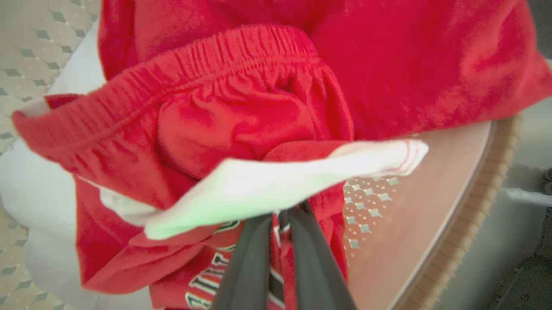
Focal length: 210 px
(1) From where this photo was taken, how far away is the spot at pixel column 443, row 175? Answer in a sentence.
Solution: Seen from the camera, the spot at pixel column 443, row 175 lies at a depth of 108mm.
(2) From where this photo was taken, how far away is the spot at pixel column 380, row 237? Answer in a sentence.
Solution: Seen from the camera, the spot at pixel column 380, row 237 lies at a depth of 117mm.
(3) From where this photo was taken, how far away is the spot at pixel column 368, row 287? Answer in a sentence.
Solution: Seen from the camera, the spot at pixel column 368, row 287 lies at a depth of 107mm.
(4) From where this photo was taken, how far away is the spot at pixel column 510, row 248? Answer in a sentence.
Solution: Seen from the camera, the spot at pixel column 510, row 248 lies at a depth of 272mm.
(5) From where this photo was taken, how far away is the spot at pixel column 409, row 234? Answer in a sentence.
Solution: Seen from the camera, the spot at pixel column 409, row 234 lies at a depth of 106mm.
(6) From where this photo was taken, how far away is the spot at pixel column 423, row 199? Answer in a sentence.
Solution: Seen from the camera, the spot at pixel column 423, row 199 lies at a depth of 110mm.
